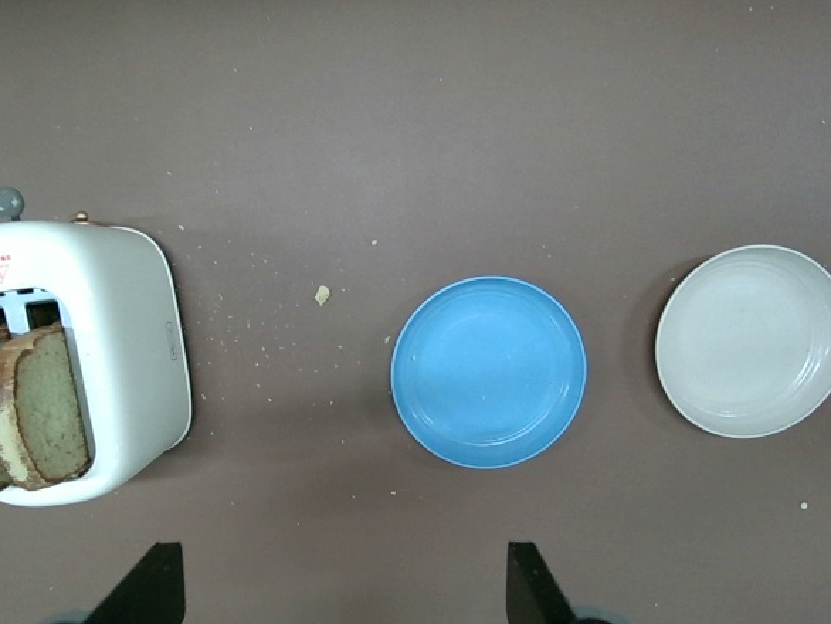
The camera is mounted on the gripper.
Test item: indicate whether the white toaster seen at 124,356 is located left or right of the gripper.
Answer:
left
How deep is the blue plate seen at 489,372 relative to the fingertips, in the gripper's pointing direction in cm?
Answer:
41.0
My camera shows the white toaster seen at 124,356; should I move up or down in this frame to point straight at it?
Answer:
up
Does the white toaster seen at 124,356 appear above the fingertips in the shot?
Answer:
yes
